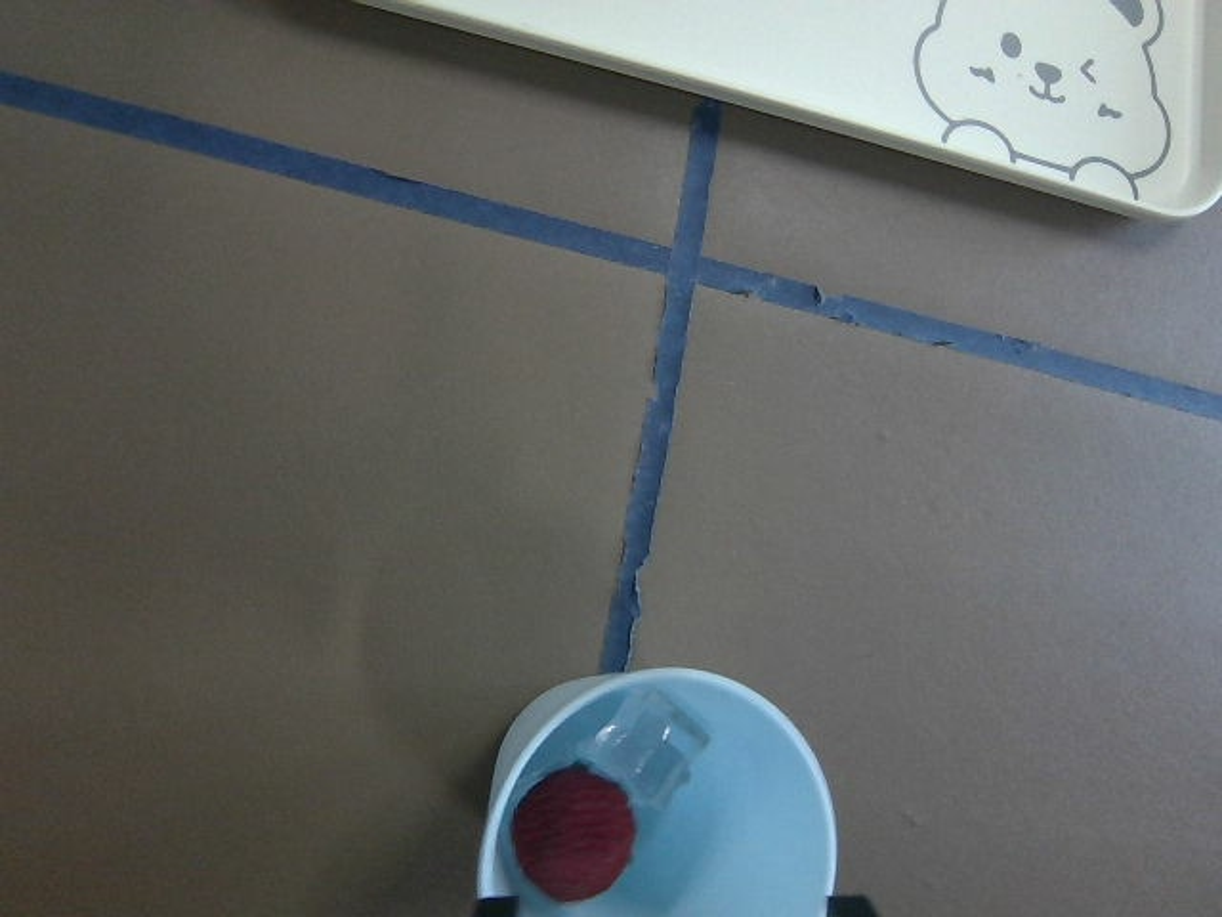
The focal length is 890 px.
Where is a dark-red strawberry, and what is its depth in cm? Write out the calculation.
Pixel: (575, 839)
Opposite edges: (531, 878), (620, 789)
Span in the image = sqrt((620 - 531)**2 + (878 - 789)**2) = 126 px
True span ~ 3.1 cm
Distance = focal length * true span / span in the image = 890 * 3.1 / 126 = 21.9 cm
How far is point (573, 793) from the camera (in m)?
0.231
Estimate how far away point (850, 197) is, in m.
0.313
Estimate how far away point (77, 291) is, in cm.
25.2
